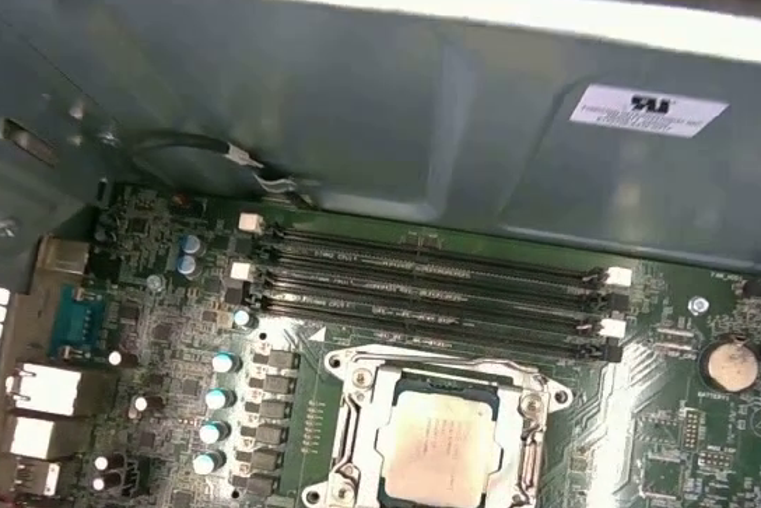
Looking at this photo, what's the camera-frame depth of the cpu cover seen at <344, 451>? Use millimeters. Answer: approx. 228mm
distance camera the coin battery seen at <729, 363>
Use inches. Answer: approx. 8.9in
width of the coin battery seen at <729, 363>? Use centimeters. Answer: approx. 2.3cm
